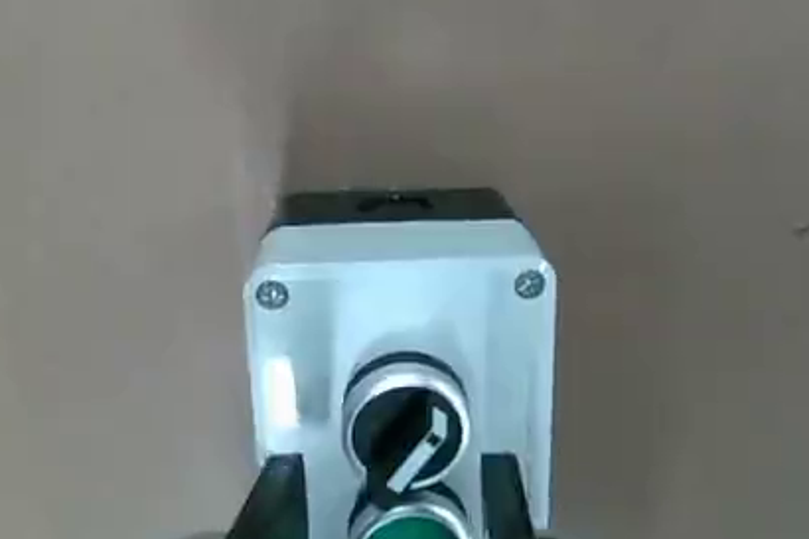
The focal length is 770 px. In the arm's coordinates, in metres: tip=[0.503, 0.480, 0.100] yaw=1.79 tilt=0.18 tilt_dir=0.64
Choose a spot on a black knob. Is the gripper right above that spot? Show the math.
Black knob: at (403, 431)
Going straight down, the gripper lands at: (398, 483)
Offset right in the picture ≈ 0.002 m
Offset up in the picture ≈ 0.007 m
Picture right, in the arm's axes = (cos(yaw), sin(yaw)) = (cos(1.79), sin(1.79)) = (-0.217, 0.976)
Picture up, in the arm's axes = (-sin(yaw), cos(yaw)) = (-0.976, -0.217)
Move = offset right * picture right + offset up * picture up = 0.002 * (-0.217, 0.976) + 0.007 * (-0.976, -0.217) = (-0.007, 0.000) m
New position = tip + move = (0.503, 0.480) + (-0.007, 0.000) = (0.496, 0.480) m
Length of the move = sqrt((-0.007)^2 + 0.000^2) = 0.007 m
Lined up (within 0.02 m)? 0.007 < 0.02, so yes
